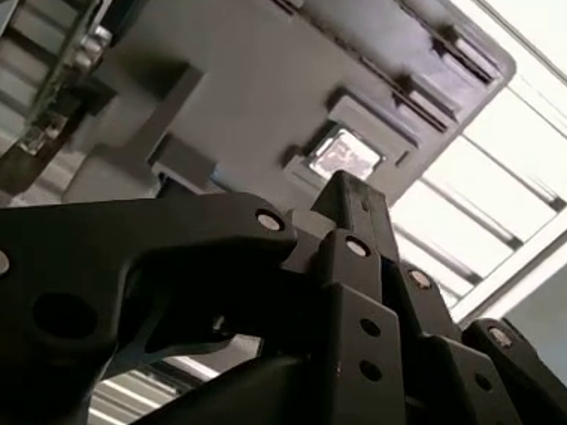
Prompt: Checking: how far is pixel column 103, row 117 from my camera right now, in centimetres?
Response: 36.4 cm or so.

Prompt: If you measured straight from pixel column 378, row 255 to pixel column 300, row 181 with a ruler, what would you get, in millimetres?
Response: Around 245 mm, point to point.

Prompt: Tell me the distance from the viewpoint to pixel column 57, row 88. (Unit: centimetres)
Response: About 28.7 cm from the camera.

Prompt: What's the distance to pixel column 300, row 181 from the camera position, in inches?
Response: Roughly 14.5 in from the viewpoint.

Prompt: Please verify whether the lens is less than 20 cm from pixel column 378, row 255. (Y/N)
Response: Y

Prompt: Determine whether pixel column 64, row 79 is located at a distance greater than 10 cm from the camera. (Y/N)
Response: Y

